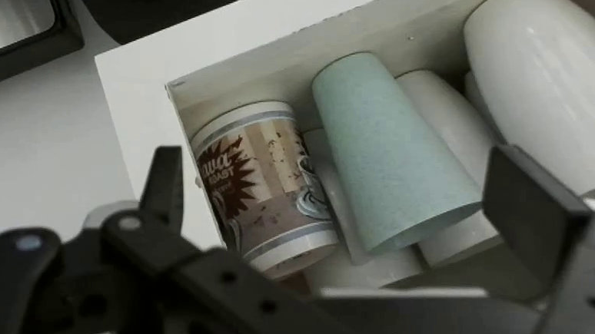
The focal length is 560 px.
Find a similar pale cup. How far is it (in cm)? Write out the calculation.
Pixel: (387, 151)
Endpoints: (334, 165), (434, 131)
Span in pixels = √((434 - 334)² + (165 - 131)²) = 106 px
True span ≈ 7.0 cm
Distance from the camera = focal length · true span / span in pixels = 560 · 7.0 / 106 = 37.0 cm
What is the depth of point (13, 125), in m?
0.698
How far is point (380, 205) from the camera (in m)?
0.357
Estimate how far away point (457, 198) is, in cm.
34.3
